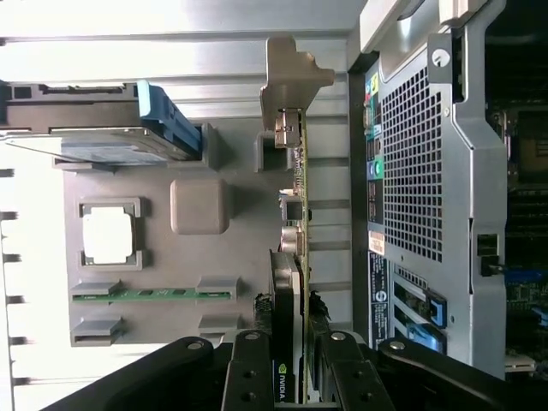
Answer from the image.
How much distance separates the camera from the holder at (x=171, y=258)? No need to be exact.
31 cm

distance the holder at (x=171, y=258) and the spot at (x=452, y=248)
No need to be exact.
24 cm

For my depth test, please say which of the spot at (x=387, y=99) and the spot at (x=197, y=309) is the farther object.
The spot at (x=197, y=309)

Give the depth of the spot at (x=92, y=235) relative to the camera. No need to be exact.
29 cm

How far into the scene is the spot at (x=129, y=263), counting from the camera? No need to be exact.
30 cm

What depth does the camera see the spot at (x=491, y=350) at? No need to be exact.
16 cm

